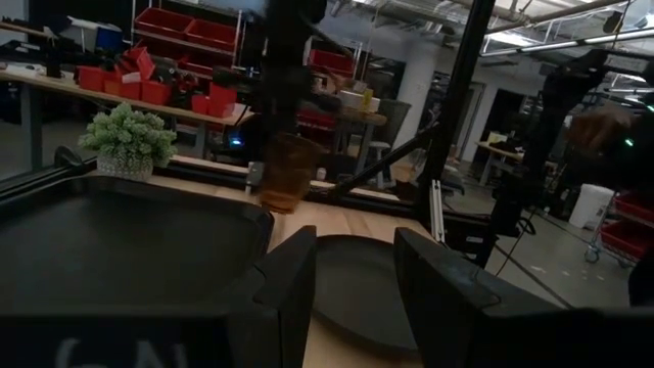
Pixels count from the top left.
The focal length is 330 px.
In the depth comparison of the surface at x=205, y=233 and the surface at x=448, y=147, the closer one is the surface at x=205, y=233.
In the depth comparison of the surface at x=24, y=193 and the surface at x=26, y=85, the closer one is the surface at x=24, y=193.
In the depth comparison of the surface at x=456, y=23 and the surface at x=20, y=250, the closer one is the surface at x=20, y=250.
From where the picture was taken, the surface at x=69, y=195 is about 520 mm away.
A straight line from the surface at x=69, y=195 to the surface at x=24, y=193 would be 54 mm long.
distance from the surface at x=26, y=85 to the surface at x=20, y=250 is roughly 2372 mm
